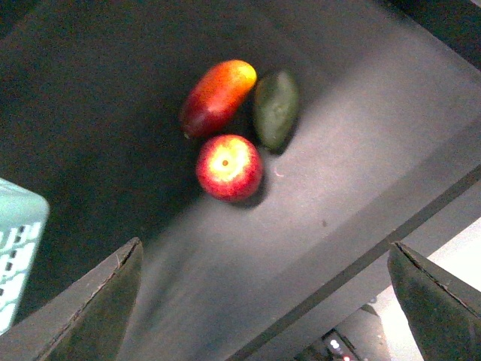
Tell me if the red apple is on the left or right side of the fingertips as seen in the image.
left
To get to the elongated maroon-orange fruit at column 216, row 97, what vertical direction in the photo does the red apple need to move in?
up
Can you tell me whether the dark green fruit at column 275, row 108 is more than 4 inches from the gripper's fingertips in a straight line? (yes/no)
yes
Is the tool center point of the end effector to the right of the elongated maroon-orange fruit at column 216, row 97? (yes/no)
yes
